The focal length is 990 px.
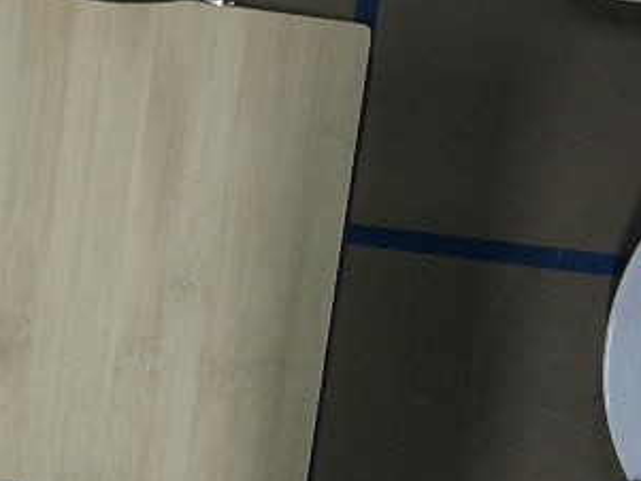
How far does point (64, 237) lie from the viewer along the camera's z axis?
16.98 inches

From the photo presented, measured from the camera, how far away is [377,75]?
429 millimetres

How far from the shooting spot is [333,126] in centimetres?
42.8

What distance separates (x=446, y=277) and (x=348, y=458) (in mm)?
97

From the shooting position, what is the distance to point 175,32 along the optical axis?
414mm

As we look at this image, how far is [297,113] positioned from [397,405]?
14.4cm

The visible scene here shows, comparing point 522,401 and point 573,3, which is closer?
point 573,3

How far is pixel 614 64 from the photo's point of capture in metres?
0.436

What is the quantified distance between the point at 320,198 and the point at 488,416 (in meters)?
0.130

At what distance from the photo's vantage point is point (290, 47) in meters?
0.419

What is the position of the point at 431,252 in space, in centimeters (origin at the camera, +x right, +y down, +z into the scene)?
(4.9, 0.5, 45.0)

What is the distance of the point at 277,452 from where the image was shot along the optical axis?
46.3 cm

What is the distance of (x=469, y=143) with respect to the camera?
44.0 cm

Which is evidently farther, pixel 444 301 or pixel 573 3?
pixel 444 301

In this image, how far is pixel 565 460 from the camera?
480 mm

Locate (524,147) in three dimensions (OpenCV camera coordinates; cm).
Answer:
(9.0, -4.1, 44.2)

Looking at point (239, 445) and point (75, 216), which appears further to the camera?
point (239, 445)

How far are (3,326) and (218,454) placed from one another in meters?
0.114

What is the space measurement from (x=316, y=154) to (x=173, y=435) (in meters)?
0.145

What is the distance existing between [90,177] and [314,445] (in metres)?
0.162

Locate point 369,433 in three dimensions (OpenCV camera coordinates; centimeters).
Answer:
(2.2, 8.9, 46.9)
